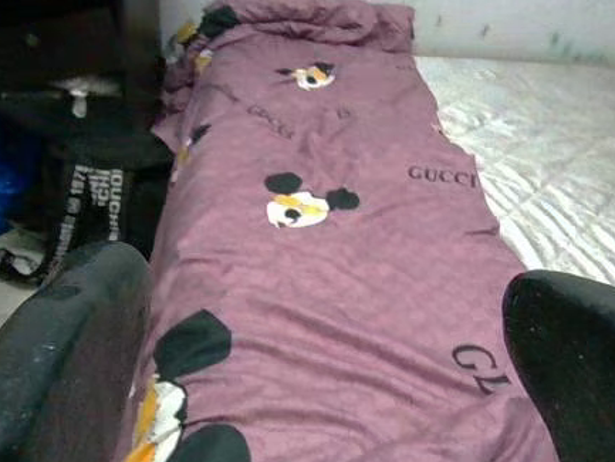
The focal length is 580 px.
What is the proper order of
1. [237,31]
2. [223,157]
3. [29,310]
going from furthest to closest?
[237,31]
[223,157]
[29,310]

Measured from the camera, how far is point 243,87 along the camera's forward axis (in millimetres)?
1100

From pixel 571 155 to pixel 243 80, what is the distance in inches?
24.59

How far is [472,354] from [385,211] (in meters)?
0.28

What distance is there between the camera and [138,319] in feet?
0.32

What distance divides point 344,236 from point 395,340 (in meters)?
0.20

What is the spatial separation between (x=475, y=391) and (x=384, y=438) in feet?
0.35

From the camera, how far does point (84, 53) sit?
1.05 meters

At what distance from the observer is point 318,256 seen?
2.317ft

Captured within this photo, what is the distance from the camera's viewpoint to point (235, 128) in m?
0.97

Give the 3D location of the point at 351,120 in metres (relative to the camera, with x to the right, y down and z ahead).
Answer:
(0.077, -0.196, 1.029)

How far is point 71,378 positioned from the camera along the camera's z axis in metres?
0.07

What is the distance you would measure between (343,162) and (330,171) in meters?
0.03

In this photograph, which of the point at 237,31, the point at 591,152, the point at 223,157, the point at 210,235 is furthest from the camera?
the point at 237,31

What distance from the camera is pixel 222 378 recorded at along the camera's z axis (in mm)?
536

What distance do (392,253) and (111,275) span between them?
0.66 m

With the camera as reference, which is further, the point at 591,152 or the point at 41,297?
the point at 591,152

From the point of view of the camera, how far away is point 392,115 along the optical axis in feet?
3.47

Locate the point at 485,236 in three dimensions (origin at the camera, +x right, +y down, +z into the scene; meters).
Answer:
(0.236, 0.008, 0.776)

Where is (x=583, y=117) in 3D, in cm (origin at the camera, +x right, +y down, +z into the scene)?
(57.0, -23.5, 121.2)

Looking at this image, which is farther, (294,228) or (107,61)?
(107,61)

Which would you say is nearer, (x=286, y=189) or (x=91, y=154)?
(x=286, y=189)

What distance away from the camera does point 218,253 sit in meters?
0.70
